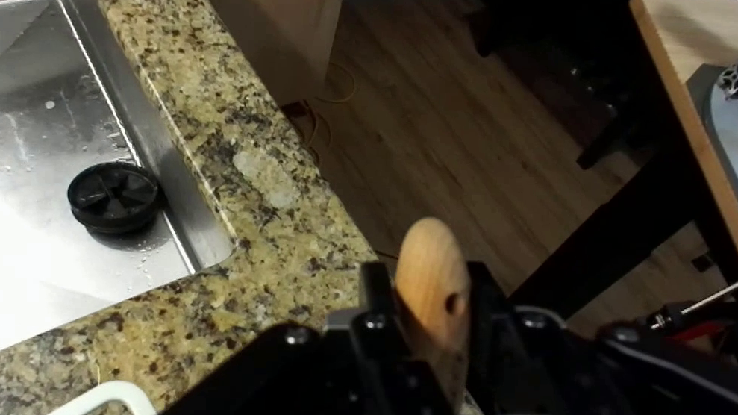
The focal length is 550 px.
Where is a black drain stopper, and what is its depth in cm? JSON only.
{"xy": [113, 196], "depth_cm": 54.3}
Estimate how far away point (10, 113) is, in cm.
60.1
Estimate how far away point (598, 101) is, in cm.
188.2
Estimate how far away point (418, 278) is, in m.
0.152
